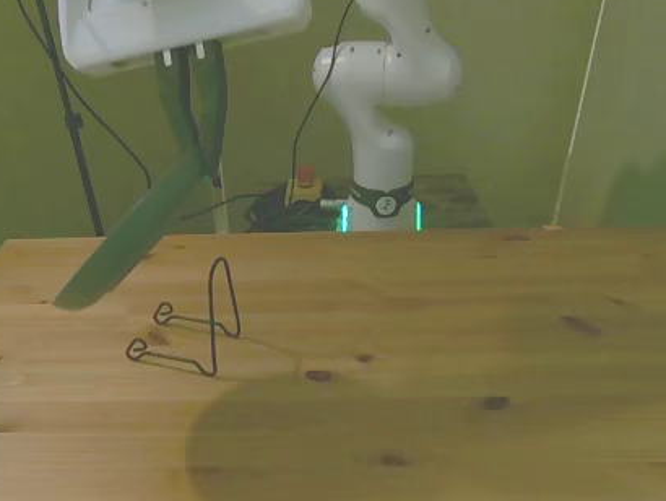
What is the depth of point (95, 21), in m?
0.494
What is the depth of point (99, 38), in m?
0.494
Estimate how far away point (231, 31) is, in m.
0.497
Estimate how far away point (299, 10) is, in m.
0.469
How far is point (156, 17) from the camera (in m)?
0.481
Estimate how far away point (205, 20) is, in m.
0.472
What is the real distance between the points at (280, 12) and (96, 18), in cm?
14.7
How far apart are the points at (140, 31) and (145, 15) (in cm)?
1.3
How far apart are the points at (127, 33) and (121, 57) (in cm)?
3.9
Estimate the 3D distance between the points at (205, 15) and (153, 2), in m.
0.044
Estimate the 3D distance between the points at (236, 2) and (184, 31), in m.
0.046
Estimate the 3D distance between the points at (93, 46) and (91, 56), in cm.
1.1
